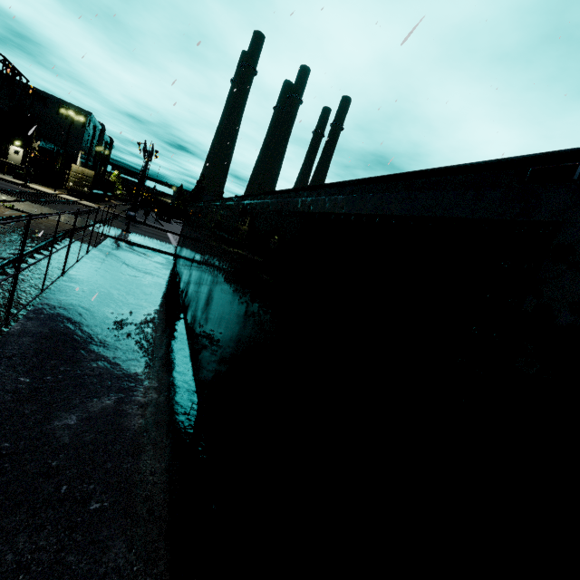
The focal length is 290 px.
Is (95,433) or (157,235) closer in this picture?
(95,433)

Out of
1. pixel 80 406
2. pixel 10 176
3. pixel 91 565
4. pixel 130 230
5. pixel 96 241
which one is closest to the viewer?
pixel 91 565

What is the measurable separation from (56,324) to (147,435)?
370cm

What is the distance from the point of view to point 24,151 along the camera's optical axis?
44781 millimetres

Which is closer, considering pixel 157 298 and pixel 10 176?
pixel 157 298

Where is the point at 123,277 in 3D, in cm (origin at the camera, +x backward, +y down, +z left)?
(-1217, -51, 698)

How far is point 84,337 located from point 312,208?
6679 mm

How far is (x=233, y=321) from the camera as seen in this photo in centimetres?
342

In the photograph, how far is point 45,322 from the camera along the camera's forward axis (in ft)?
20.5

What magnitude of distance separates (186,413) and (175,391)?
0.74 m

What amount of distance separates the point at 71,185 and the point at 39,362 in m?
44.0

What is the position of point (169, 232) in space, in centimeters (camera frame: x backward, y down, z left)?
(-3931, -780, 1640)

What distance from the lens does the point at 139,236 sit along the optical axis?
23.2m

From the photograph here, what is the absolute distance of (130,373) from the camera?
19.7ft

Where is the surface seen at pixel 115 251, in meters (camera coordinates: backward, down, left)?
(-15.51, -2.06, 9.33)

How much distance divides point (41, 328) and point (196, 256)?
353cm

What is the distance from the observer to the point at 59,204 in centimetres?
2723

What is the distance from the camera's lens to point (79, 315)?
23.3ft

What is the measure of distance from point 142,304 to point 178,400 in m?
5.63

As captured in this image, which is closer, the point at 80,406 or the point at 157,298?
the point at 80,406

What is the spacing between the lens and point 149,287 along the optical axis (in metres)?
12.3

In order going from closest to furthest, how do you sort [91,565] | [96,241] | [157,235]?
[91,565], [96,241], [157,235]

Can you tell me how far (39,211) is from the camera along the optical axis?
1856 centimetres
